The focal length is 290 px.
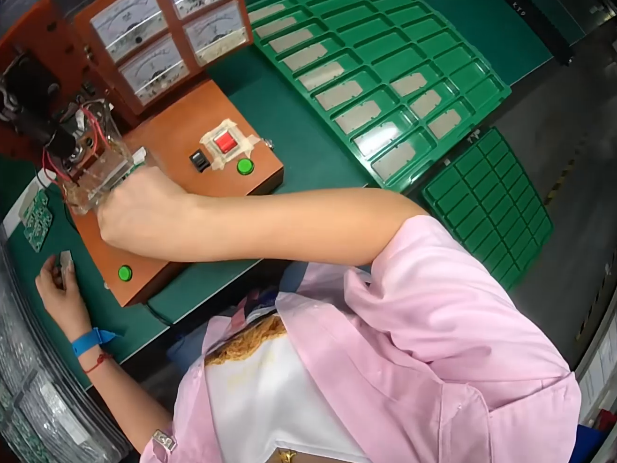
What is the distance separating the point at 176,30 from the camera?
0.21 m

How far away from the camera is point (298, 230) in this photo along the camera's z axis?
23.1 centimetres

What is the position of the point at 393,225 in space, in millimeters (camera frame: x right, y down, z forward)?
(77, -5, 252)

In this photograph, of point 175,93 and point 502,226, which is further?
point 502,226

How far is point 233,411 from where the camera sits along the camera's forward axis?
192 mm

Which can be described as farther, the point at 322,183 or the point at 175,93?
the point at 322,183

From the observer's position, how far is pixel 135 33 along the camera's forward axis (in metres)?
0.18

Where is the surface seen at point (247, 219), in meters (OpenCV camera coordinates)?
(-0.047, -0.009, 0.221)

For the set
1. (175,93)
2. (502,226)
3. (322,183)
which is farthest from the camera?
(502,226)

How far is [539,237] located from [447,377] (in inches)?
32.88

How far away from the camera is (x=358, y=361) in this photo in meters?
0.20

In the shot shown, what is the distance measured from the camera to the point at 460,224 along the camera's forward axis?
662 millimetres

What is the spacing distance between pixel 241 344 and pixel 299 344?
6.4 centimetres

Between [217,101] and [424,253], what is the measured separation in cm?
27.0

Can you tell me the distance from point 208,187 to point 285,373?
0.634ft

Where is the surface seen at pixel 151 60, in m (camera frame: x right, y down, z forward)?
(-0.163, -0.167, 0.220)

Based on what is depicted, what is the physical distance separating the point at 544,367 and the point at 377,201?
19.6 centimetres

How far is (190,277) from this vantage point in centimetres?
33.6

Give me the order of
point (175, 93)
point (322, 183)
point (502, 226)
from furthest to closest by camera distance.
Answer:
point (502, 226)
point (322, 183)
point (175, 93)

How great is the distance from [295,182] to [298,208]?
0.482 ft

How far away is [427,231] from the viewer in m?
0.24

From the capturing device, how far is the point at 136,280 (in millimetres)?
266
